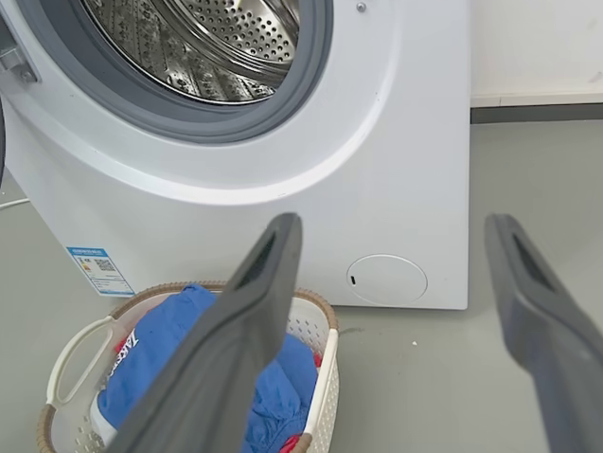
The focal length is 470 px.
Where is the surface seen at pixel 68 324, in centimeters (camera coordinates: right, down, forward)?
(-39.0, 16.5, 87.7)

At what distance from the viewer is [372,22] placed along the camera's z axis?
434 mm

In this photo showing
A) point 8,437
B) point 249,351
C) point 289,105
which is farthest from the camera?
point 8,437

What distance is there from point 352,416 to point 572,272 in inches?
16.25

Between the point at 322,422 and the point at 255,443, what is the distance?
11.1 cm

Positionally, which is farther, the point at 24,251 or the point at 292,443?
the point at 24,251

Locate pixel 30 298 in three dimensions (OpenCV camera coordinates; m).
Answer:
(-0.495, 0.130, 0.961)

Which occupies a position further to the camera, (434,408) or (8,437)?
(8,437)

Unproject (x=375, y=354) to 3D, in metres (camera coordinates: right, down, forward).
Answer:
(0.107, 0.186, 0.684)

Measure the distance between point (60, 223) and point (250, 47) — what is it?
0.437 meters

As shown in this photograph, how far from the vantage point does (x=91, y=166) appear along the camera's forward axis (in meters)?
0.644

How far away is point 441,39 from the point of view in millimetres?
407

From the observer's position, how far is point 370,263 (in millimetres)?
640

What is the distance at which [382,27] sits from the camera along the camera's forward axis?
17.09 inches

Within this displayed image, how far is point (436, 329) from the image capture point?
0.689m

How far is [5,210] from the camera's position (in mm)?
1224

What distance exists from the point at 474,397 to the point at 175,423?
61.4 centimetres

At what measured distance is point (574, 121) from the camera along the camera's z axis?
100.4cm

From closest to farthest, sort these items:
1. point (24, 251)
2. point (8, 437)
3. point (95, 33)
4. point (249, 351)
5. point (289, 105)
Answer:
point (249, 351) < point (289, 105) < point (95, 33) < point (8, 437) < point (24, 251)

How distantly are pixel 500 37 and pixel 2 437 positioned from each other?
1111 millimetres

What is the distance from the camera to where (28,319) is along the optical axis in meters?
0.915

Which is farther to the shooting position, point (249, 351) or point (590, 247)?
point (590, 247)

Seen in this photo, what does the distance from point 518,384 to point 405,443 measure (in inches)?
6.64
